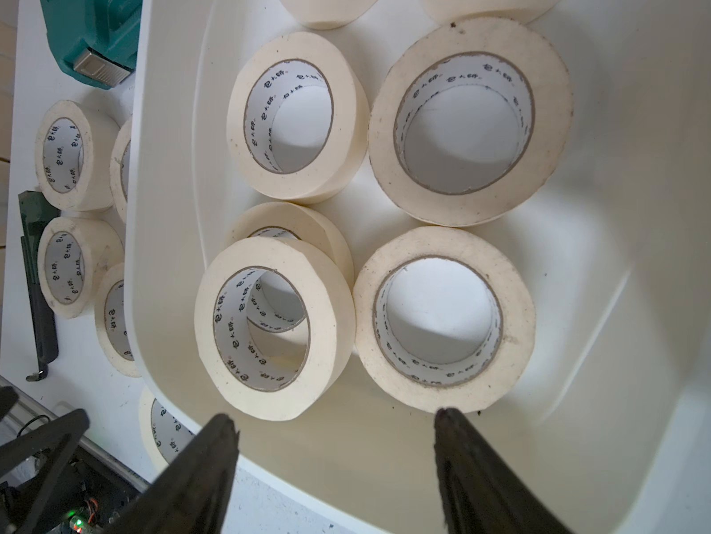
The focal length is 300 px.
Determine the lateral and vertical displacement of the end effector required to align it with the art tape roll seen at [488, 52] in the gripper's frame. 9.3 centimeters right / 11.2 centimeters up
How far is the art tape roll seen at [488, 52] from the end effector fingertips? 20.7 centimeters
